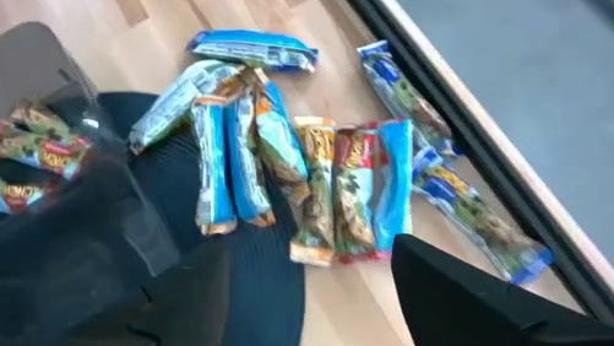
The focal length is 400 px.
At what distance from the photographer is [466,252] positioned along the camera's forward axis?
1.146 feet

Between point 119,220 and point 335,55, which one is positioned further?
point 335,55

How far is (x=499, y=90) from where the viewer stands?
1.312m

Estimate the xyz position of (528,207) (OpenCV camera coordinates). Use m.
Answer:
(0.187, 0.030, 0.347)

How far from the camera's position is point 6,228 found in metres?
0.304

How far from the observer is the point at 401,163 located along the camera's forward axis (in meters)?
0.336

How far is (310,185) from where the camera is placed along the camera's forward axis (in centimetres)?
34.4

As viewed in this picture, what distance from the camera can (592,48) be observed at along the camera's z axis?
1.357 metres

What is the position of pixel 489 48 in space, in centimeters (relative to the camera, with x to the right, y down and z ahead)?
(59.4, -40.5, 135.5)

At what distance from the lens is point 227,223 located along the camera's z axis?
34.5 cm

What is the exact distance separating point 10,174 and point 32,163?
35mm

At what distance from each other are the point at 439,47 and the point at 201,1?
3.604 feet

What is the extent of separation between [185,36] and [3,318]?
317mm

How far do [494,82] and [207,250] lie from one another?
55.44 inches

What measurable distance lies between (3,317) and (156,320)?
37.9 centimetres

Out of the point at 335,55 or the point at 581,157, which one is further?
the point at 581,157

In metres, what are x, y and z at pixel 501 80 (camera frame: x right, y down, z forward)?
(0.619, -0.294, 1.321)

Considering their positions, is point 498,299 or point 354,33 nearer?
point 498,299

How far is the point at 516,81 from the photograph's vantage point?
132.1 centimetres

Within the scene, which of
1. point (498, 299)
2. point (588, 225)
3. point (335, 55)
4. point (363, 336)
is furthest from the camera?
point (588, 225)

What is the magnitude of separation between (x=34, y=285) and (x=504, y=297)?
394 mm

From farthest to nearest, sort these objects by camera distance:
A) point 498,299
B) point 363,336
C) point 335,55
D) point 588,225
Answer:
point 588,225
point 335,55
point 363,336
point 498,299

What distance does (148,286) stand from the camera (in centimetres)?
7.2
